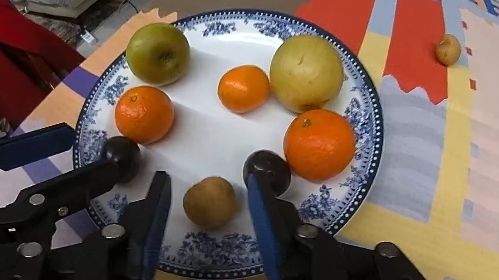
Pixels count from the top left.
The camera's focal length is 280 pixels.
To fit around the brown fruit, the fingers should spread 1.1 inches.
